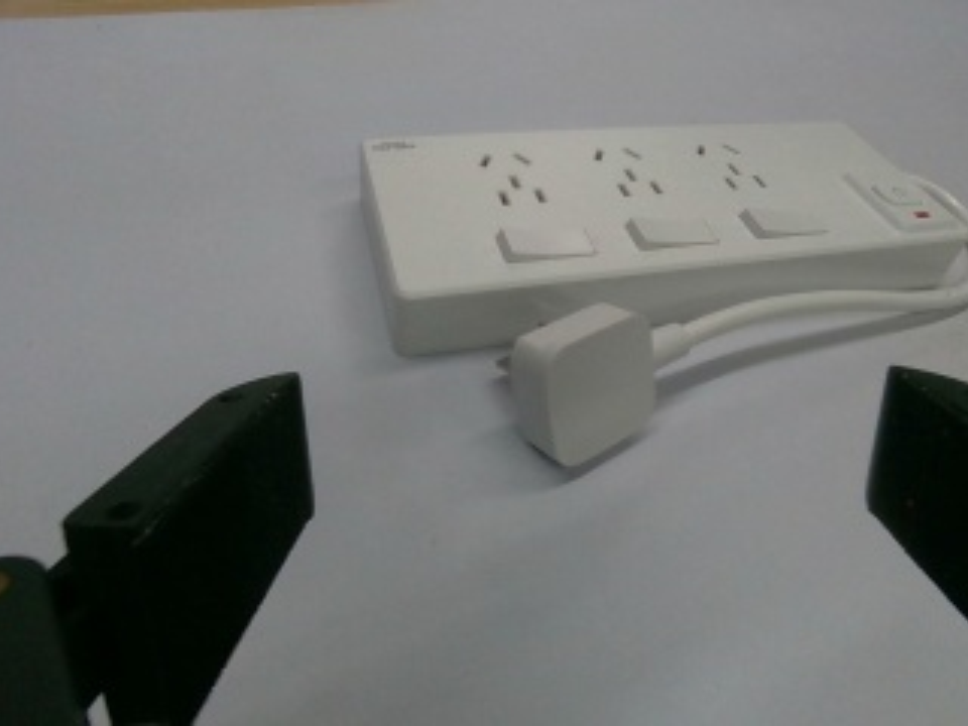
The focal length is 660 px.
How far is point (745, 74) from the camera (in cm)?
38.0
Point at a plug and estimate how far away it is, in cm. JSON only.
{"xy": [579, 364], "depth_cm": 16.3}
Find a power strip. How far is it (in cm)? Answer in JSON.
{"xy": [670, 222], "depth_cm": 21.8}
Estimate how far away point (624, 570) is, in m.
0.160
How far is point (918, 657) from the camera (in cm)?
15.3
